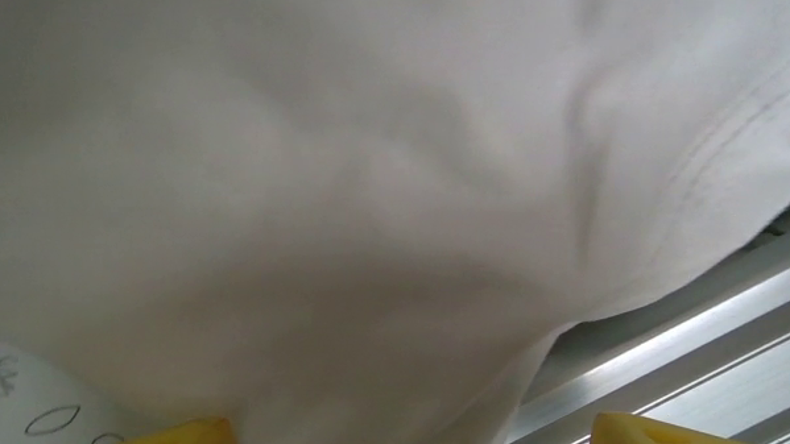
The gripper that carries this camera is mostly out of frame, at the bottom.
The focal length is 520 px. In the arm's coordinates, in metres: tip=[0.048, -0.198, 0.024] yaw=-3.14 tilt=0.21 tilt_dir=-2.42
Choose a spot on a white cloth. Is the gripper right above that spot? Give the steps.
White cloth: pixel (309, 182)
Where the gripper would land: (404, 406)
Error right in the picture ≈ -0.015 m
Error up in the picture ≈ 0.045 m
Picture right, in the arm's axes = (cos(yaw), sin(yaw)) = (cos(-3.14), sin(-3.14)) = (-1.000, -0.002)
Picture up, in the arm's axes = (-sin(yaw), cos(yaw)) = (0.002, -1.000)
Move = error right · picture right + error up · picture up = -0.015 · (-1.000, -0.002) + 0.045 · (0.002, -1.000) = (0.015, -0.045) m
Target = tip + move = (0.048, -0.198) + (0.015, -0.045) = (0.063, -0.243) m
Distance to move = √(0.015² + (-0.045)²) = 0.047 m
Lined up (within 0.02 m)? 0.047 ≥ 0.02, so no
